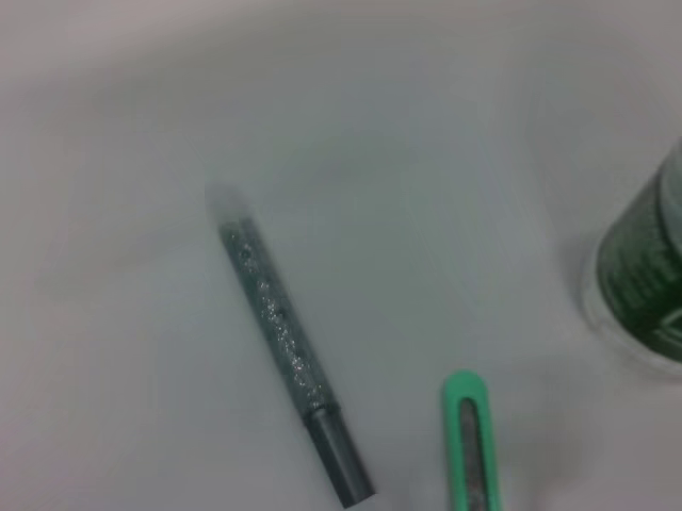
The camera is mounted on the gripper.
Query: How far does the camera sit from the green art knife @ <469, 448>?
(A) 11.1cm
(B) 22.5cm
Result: (B)
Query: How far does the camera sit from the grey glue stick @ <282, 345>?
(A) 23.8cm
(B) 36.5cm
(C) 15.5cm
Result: (A)
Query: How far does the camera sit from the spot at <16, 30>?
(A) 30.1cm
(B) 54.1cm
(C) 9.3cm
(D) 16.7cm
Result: (A)
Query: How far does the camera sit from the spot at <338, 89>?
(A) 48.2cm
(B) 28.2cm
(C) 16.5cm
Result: (B)
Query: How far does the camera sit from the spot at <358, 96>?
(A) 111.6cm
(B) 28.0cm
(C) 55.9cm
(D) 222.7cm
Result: (B)
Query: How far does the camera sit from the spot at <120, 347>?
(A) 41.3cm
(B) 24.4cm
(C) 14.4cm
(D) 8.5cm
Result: (B)
